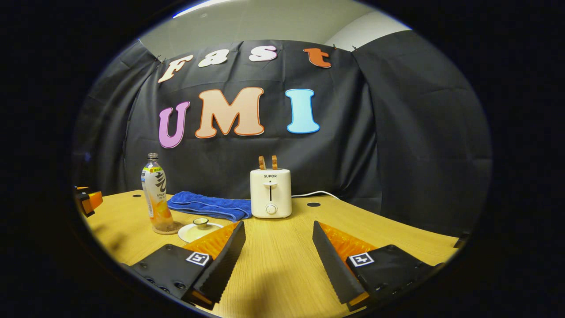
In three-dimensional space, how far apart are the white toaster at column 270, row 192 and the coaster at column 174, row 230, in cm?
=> Approx. 31.1 cm
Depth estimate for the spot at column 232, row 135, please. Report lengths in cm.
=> Approx. 71.9 cm
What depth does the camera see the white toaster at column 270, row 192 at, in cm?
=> Approx. 41.6 cm
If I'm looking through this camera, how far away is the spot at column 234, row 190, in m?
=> Approx. 0.742 m
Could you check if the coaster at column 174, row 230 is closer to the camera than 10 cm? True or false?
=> False
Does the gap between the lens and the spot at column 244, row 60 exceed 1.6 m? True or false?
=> False
